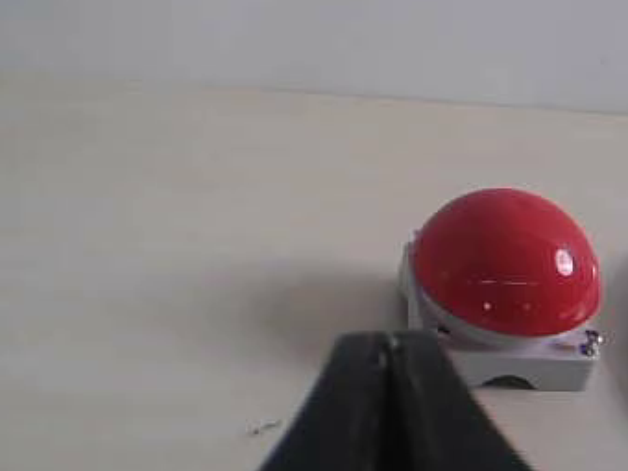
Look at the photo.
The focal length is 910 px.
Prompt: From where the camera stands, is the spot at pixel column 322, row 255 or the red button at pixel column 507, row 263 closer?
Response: The red button at pixel column 507, row 263.

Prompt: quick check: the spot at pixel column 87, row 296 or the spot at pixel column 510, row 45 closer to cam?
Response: The spot at pixel column 87, row 296.

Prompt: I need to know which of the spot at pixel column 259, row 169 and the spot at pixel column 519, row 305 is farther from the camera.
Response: The spot at pixel column 259, row 169.

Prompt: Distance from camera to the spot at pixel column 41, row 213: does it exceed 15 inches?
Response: Yes.

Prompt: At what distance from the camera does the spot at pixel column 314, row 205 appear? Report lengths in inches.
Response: 21.5 inches.

